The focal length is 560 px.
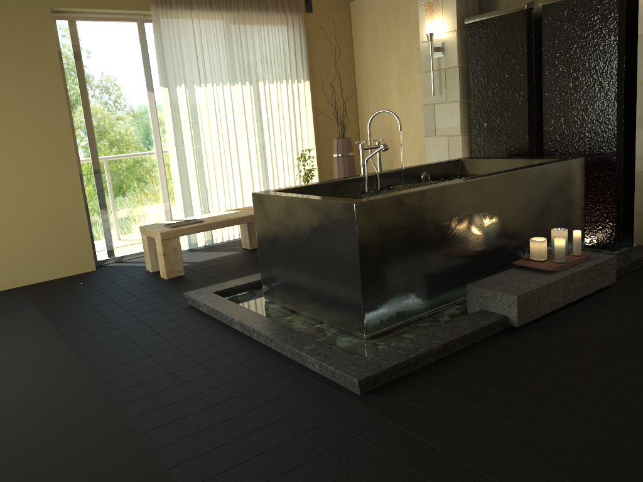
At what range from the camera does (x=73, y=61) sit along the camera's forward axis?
198 inches

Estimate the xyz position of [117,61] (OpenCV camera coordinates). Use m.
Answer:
(-1.92, -1.61, 5.24)

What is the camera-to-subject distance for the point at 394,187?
411 cm

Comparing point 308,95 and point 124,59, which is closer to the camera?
point 124,59

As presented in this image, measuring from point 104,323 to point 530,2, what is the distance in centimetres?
400

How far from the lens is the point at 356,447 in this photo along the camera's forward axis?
6.61 ft

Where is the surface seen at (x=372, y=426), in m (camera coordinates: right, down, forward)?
(0.20, 0.75, 2.14)

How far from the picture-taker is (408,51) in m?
5.93

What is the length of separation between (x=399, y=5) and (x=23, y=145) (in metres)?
3.93

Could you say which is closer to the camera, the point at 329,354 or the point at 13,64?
the point at 329,354

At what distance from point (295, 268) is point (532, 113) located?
2568mm

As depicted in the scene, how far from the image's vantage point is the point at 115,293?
433 centimetres

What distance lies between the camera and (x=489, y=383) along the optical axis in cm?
239

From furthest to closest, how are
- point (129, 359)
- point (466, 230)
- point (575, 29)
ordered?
point (575, 29) > point (466, 230) > point (129, 359)

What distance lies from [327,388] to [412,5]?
458 centimetres

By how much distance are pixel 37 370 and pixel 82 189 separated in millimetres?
2577

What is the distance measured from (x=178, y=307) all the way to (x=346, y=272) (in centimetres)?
146

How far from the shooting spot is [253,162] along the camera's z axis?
19.6 feet

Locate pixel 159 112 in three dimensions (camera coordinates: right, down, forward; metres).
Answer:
(-1.62, -1.20, 5.56)

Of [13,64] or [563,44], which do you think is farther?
[13,64]

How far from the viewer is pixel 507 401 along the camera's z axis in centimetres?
224

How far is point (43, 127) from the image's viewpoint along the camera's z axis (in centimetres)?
479

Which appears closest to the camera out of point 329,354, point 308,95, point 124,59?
point 329,354
